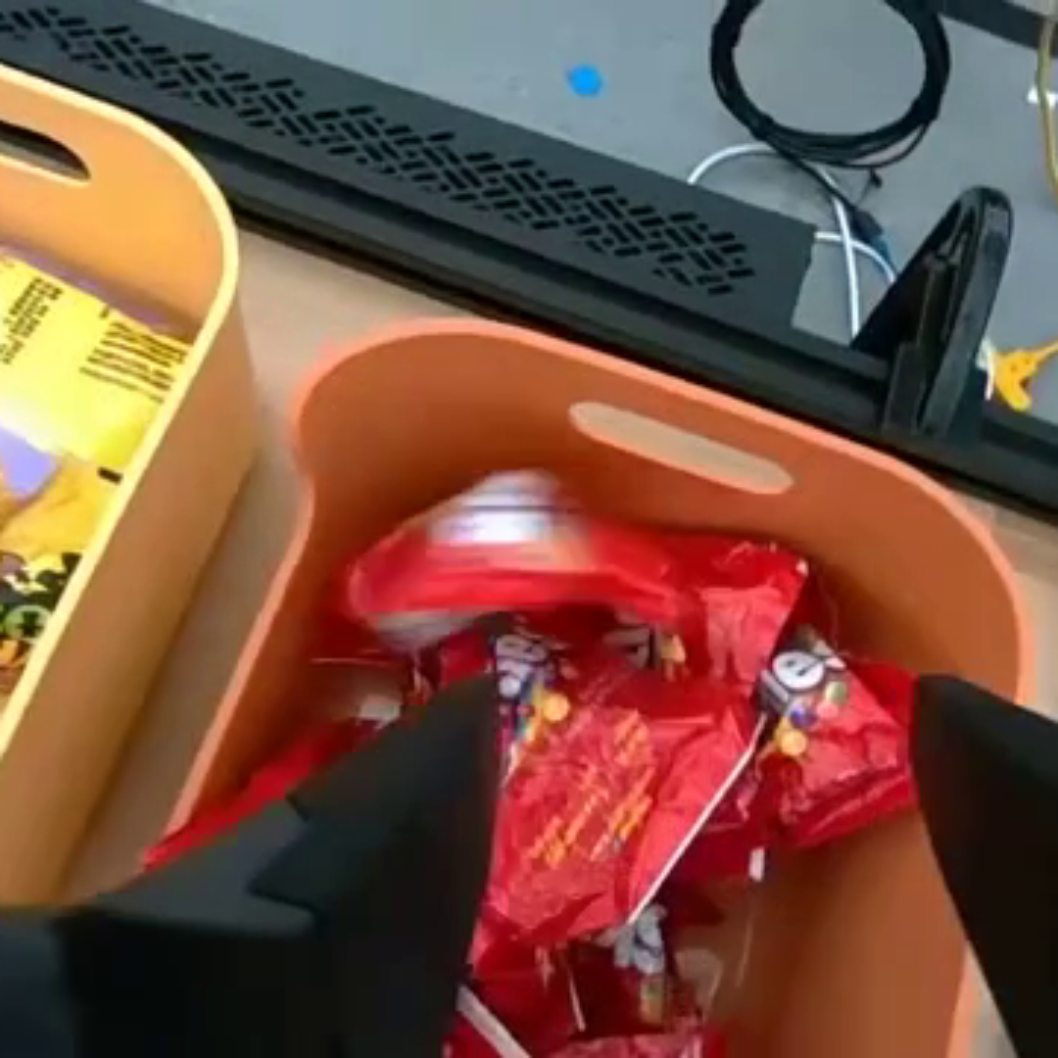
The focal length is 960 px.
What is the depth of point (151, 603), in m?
0.193
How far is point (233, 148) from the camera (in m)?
0.255
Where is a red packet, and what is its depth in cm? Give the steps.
Position in the image: (839, 780)
Endpoints: (837, 656), (837, 836)
Apparent size = 836 - 656 = 180 px
Real size ≈ 3.5 cm
Depth = focal length * real size / apparent size = 960 * 3.5 / 180 = 18.7 cm
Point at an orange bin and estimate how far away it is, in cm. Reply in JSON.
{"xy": [459, 398], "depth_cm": 19.4}
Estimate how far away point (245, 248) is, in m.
0.260
